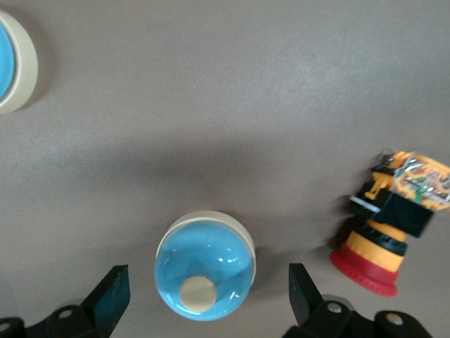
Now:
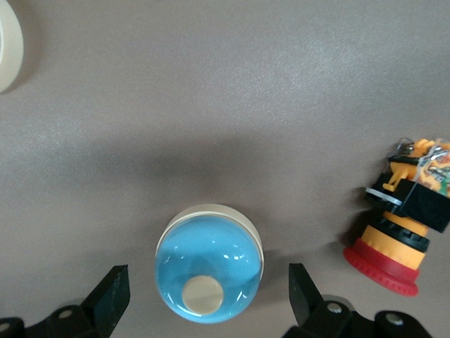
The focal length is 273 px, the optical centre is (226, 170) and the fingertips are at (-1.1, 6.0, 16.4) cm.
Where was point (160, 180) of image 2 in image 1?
[161, 188]
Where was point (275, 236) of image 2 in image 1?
[267, 240]
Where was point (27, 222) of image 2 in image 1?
[38, 227]
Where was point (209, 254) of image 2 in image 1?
[204, 257]
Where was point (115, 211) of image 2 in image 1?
[119, 217]
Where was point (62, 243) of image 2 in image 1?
[70, 246]
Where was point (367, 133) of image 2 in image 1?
[351, 145]
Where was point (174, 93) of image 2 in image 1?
[174, 108]
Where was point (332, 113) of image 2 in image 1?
[318, 126]
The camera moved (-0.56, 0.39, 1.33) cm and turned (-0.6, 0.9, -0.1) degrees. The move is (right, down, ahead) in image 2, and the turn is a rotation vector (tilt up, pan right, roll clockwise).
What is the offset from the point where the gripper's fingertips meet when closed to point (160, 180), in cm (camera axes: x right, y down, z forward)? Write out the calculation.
Match in image 1: (161, 188)
Lens distortion: small
With the camera's turn undone = (161, 188) rotated by (0.6, -0.9, 0.1) degrees = (156, 185)
Parallax in y = 185 − 180 = 5 px, too small to triangulate
Depth by eye ≈ 15.9 cm
Right of the camera = (x − centre x) × depth ÷ focal length = (160 − 226) × 15.9 ÷ 273 = -3.8 cm
Down from the camera = (y − centre y) × depth ÷ focal length = (180 − 170) × 15.9 ÷ 273 = 0.6 cm
Offset = (right, down, depth) − fingertips = (-3.8, 0.6, 15.9) − (-1.1, 6.0, 16.4) = (-2.7, -5.4, -0.5) cm
Would closing now pinch that exact spot? no
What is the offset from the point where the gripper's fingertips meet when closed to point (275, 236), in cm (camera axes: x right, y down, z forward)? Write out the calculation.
Match in image 1: (267, 240)
Lens distortion: small
With the camera's turn undone = (267, 240) rotated by (0.6, -0.9, 0.1) degrees = (262, 237)
Parallax in x = 262 − 275 = -13 px
Pixels from centre = 262 − 226 = 36 px
Depth = (focal length × move right − pixels from centre × move ahead) ÷ parallax = (273 × (-0.56) − 36 × 1.33) ÷ (-13) = (-152.88 − 47.88) ÷ (-13) = -200.76 ÷ (-13) = 15.4 cm
Right of the camera = (x − centre x) × depth ÷ focal length = (275 − 226) × 15.4 ÷ 273 = 2.8 cm
Down from the camera = (y − centre y) × depth ÷ focal length = (236 − 170) × 15.4 ÷ 273 = 3.7 cm
Offset = (right, down, depth) − fingertips = (2.8, 3.7, 15.4) − (-1.1, 6.0, 16.4) = (3.9, -2.3, -1.0) cm
Would closing now pinch that exact spot? no
